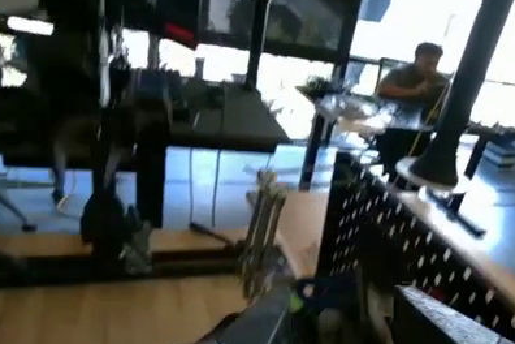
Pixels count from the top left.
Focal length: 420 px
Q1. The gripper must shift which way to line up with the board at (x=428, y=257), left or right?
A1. The board at (x=428, y=257) is positioned to the gripper's right.

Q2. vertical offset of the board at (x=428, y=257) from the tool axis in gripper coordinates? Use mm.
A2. The gripper's vertical error to the board at (x=428, y=257), expressed in its own frame, is 87 mm down.

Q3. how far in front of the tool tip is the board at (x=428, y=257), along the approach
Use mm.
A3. Moving straight along its axis, the tool tip reaches the level of the board at (x=428, y=257) after 224 mm.

